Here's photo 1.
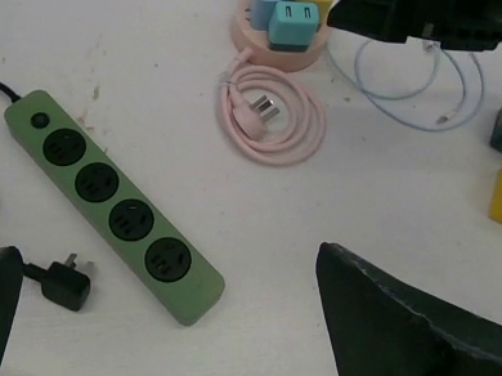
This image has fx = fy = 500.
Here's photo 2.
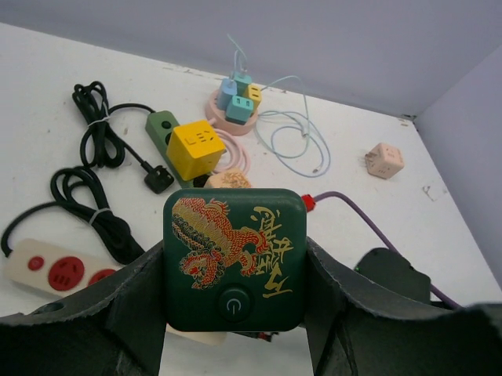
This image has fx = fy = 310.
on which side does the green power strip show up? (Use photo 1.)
Left.
